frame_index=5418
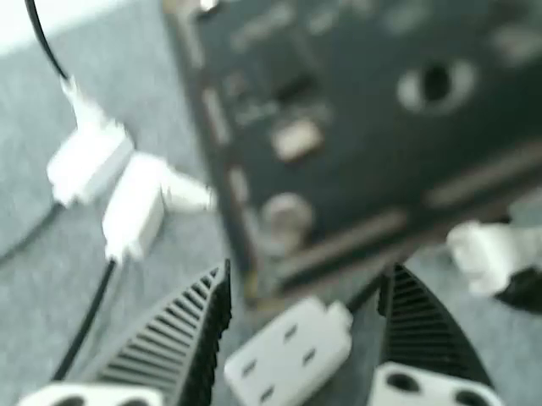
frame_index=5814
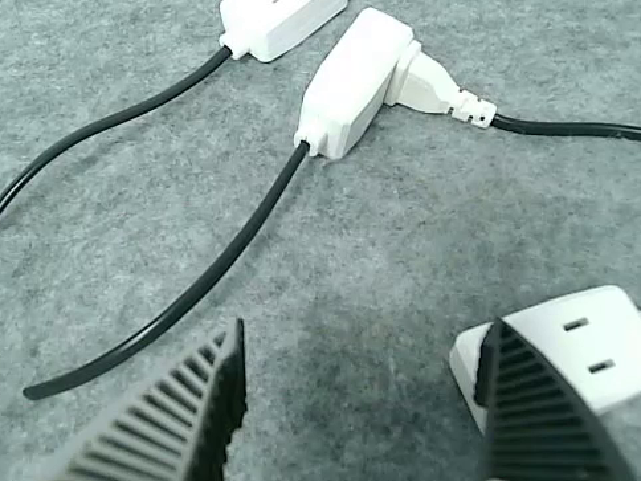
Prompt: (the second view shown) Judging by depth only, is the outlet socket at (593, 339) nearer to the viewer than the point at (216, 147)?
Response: yes

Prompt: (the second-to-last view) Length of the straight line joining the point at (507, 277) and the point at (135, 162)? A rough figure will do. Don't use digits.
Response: eighteen centimetres

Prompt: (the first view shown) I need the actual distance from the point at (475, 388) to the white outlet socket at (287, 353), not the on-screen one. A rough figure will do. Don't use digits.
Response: ten centimetres

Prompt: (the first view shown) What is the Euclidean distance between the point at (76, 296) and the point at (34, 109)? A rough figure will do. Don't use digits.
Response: seventeen centimetres

